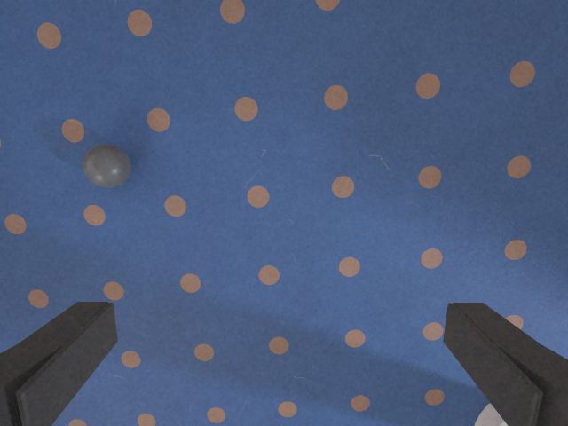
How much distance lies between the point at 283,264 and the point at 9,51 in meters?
0.215

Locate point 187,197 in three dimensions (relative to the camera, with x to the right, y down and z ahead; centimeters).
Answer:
(-6.4, -1.0, 22.3)

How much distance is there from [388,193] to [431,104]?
0.197ft

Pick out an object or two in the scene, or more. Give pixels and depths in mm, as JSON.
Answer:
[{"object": "ball", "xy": [106, 166], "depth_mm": 194}]

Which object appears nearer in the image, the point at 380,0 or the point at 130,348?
the point at 380,0

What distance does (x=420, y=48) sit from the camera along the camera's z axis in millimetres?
199

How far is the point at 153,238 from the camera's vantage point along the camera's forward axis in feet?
0.754

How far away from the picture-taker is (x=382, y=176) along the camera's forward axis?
217 millimetres

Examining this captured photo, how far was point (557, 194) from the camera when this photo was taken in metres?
0.217

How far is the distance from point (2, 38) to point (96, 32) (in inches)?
2.27

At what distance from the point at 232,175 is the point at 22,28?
0.494 ft

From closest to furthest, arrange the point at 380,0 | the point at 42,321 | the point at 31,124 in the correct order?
the point at 380,0
the point at 31,124
the point at 42,321

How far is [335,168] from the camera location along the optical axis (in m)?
0.216

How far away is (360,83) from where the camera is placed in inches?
8.05

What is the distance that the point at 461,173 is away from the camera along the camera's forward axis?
8.48 inches

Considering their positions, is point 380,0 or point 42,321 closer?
point 380,0

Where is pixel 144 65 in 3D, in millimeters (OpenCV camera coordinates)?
(-85, -90, 205)

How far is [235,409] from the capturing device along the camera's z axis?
0.854 ft
